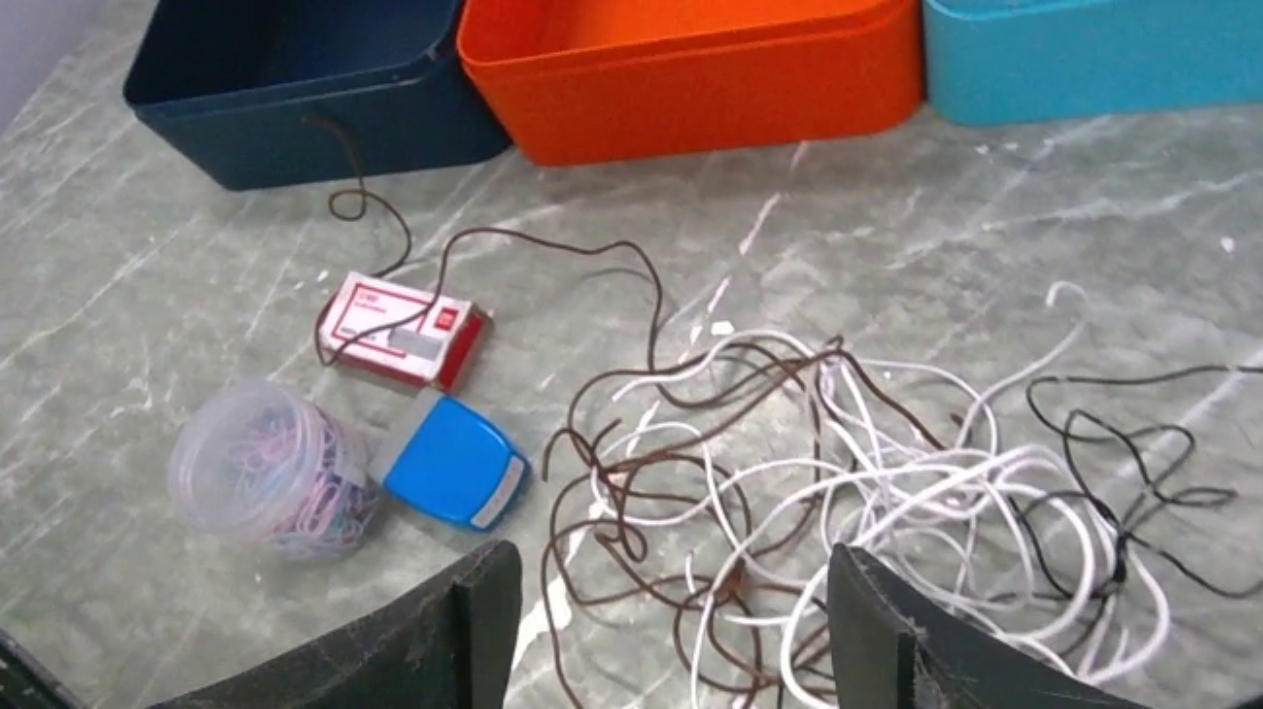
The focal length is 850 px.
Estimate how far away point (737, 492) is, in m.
0.302
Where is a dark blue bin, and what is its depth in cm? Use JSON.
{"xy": [251, 67], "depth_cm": 46.3}
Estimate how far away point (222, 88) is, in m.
0.444
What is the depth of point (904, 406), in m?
0.296
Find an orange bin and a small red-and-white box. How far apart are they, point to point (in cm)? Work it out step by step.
Orange bin: pixel (618, 78), depth ≈ 32.7 cm
Small red-and-white box: pixel (418, 354), depth ≈ 34.5 cm
Difference in the image plane ≈ 13.5 cm
Depth difference = 34.5 - 32.7 = 1.8 cm
Total distance = √(difference in the image plane² + depth difference²) = √(13.5² + 1.8²) = 13.6 cm
